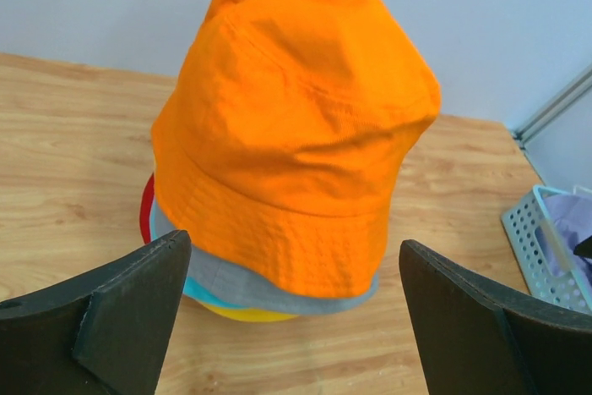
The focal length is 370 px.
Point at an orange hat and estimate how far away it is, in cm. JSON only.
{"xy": [298, 112], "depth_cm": 18.8}
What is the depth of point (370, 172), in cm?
20.5
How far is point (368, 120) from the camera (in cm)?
18.1
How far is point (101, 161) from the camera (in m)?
0.430
